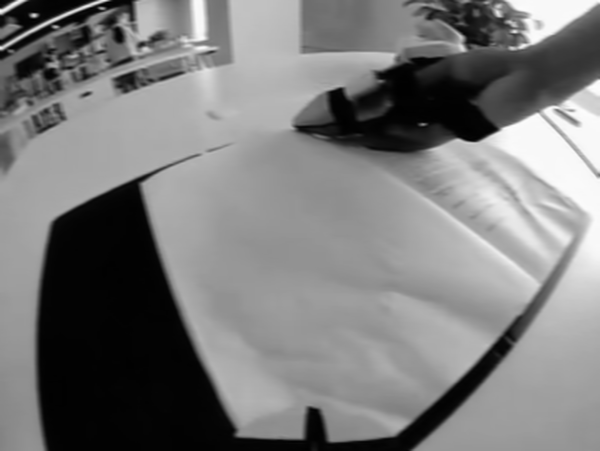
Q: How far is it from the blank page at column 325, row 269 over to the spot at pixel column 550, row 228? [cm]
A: 19.5 centimetres
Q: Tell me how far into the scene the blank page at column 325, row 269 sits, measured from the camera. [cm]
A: 17.5 centimetres
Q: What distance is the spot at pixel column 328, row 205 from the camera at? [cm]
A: 22.3 centimetres
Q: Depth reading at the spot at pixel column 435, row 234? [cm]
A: 19.0 centimetres
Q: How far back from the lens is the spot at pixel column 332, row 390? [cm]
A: 11.9 centimetres
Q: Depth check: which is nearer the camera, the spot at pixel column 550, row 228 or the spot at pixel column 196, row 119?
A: The spot at pixel column 550, row 228
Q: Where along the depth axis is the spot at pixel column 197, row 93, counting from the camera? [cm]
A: 58.2 centimetres
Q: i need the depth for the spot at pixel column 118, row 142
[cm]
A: 40.1 centimetres
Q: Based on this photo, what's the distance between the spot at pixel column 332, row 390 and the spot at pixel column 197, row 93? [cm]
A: 62.7 centimetres
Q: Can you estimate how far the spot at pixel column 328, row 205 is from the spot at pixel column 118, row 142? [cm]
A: 36.8 centimetres
